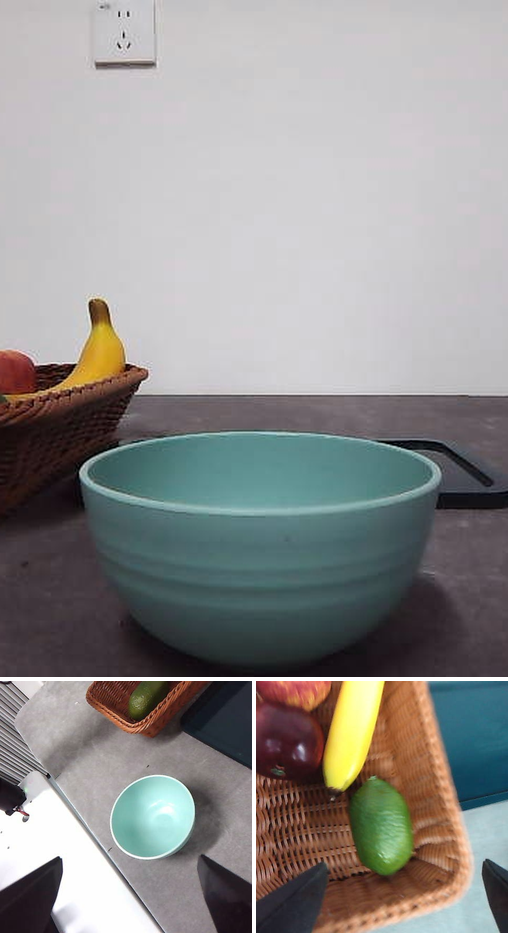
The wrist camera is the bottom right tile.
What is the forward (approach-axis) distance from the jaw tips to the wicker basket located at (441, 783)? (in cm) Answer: 11
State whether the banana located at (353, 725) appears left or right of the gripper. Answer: left
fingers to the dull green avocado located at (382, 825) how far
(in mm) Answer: 87
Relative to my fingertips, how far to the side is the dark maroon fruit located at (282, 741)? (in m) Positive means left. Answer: +0.09
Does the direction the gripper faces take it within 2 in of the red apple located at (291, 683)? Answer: Nope.
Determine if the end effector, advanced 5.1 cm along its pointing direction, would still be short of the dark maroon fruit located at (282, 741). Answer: Yep.
